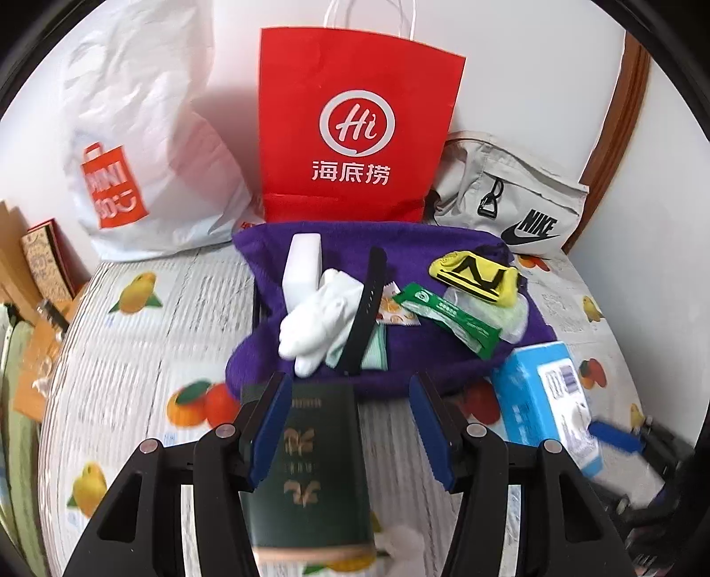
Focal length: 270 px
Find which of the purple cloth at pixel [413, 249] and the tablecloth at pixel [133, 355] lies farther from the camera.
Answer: The purple cloth.
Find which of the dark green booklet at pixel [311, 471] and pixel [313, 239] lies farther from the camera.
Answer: Pixel [313, 239].
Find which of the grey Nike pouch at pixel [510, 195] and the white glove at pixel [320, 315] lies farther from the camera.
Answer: The grey Nike pouch.
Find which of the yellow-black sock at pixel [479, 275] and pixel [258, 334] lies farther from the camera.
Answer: The yellow-black sock at pixel [479, 275].
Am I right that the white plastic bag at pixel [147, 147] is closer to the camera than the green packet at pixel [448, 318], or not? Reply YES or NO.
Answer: YES.
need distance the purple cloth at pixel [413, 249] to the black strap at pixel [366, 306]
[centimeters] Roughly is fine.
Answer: 16 centimeters.
